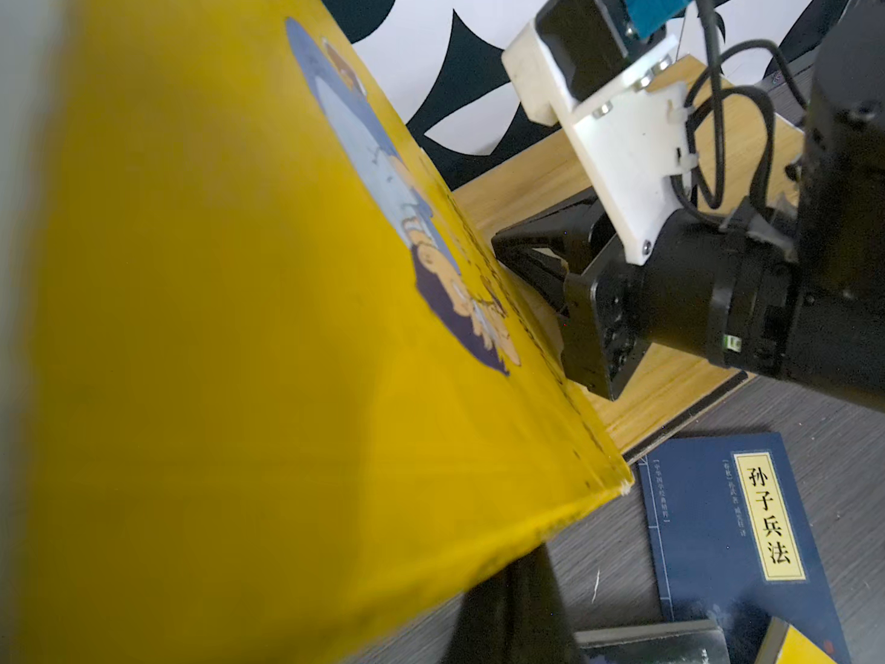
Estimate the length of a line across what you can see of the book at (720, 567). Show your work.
Physical size ~ 13.2 cm
Edge pixels: (658, 585), (814, 540)
Size in pixels = sqrt((814 - 658)**2 + (585 - 540)**2) = 162 px
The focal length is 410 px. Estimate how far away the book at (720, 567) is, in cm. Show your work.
Distance from the camera = focal length * physical size / size in pixels = 410 * 13.2 / 162 = 33.4 cm
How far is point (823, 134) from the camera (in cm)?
8.3
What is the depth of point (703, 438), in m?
0.380
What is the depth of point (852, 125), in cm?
7.5
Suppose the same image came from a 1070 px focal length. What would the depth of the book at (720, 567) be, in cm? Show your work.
Distance from the camera = focal length * physical size / size in pixels = 1070 * 13.2 / 162 = 87.2 cm
